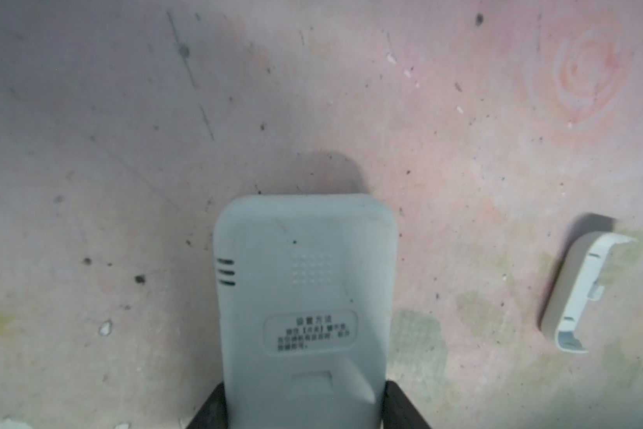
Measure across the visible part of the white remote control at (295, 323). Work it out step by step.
True span ≈ 5.0 cm
Opposite edges: (219, 323), (390, 323)
Span in pixels = 390 − 219 = 171 px
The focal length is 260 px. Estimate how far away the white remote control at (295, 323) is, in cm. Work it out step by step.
Depth = focal length × true span ÷ span in pixels = 260 × 5.0 ÷ 171 = 7.6 cm
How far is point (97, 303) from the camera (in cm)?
7.8
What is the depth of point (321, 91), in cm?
7.9
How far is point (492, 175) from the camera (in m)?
0.100
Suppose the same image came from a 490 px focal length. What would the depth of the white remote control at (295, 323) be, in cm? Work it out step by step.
Depth = focal length × true span ÷ span in pixels = 490 × 5.0 ÷ 171 = 14.3 cm
